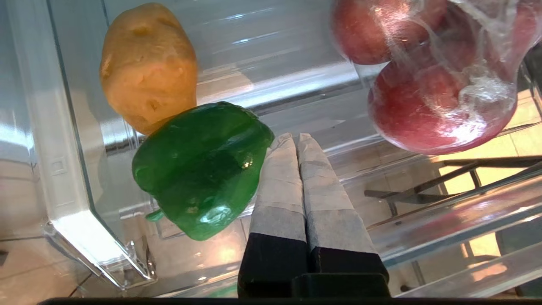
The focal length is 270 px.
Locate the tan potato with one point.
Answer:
(148, 63)

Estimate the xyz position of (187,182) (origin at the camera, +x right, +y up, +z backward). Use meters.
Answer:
(-0.047, -0.016, -0.153)

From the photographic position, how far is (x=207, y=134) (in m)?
0.160

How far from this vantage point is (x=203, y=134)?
16.0 centimetres

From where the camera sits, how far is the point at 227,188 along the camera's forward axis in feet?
0.504

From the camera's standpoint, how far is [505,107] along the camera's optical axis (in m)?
0.147

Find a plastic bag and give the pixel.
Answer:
(441, 102)

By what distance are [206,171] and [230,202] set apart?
22 mm

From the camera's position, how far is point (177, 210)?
152mm

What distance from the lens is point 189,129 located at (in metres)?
0.160

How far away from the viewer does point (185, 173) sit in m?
0.155

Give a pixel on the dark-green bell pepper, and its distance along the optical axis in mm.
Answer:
[199, 164], 155 mm

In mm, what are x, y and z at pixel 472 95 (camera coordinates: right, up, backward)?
(106, 30, -144)

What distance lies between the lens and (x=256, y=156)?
0.159 meters
